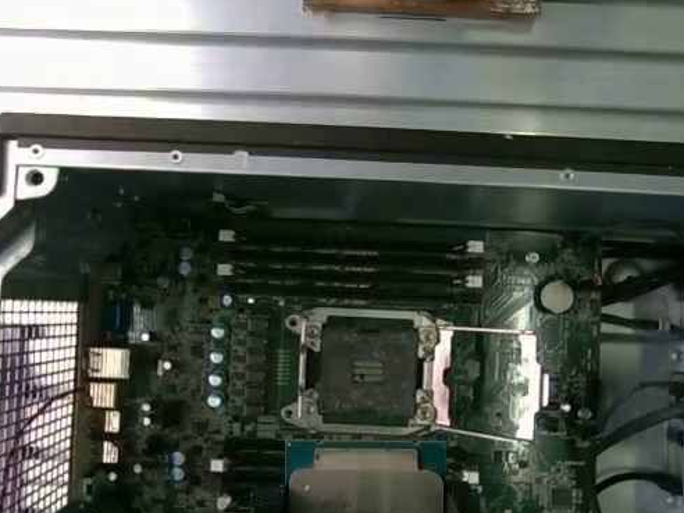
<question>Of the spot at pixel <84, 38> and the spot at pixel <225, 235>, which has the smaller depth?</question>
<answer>Going with the spot at pixel <225, 235>.</answer>
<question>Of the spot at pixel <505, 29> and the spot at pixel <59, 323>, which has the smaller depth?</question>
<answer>Going with the spot at pixel <59, 323>.</answer>
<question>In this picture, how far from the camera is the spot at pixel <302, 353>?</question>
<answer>I'd estimate 33.0 cm.</answer>
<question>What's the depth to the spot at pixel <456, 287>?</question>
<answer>Maybe 33.8 cm.</answer>
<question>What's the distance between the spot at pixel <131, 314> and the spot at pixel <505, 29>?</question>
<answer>The distance is about 30.8 cm.</answer>
